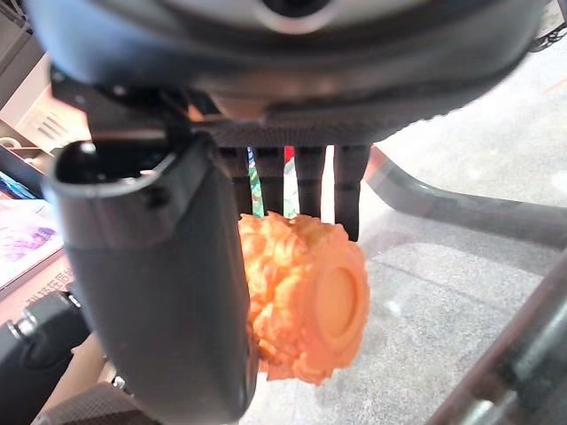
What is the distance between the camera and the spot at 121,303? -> 1.9 inches
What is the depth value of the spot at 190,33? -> 1.6 inches
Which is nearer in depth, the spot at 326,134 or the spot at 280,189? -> the spot at 326,134
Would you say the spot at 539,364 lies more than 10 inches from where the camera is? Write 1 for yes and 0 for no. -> 0
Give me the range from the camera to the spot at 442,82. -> 1.9 inches
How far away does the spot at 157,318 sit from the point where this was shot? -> 2.0 inches
